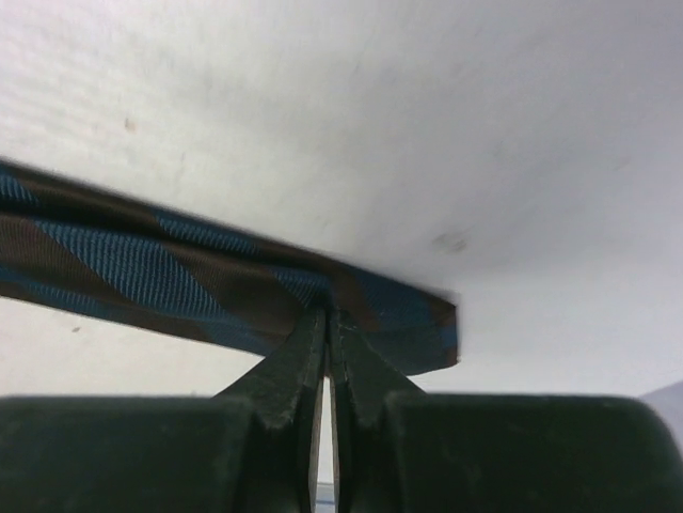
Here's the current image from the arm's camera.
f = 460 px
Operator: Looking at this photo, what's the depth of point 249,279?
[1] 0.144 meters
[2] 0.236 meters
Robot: [1] 0.144 meters
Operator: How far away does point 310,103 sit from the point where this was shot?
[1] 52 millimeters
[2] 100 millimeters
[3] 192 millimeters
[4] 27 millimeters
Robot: [2] 100 millimeters
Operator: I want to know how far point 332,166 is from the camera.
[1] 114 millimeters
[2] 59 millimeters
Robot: [1] 114 millimeters
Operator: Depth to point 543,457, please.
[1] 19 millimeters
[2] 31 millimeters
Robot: [2] 31 millimeters
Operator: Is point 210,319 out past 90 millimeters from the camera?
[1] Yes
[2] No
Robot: [1] Yes
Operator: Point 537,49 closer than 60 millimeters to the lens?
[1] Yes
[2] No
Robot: [2] No
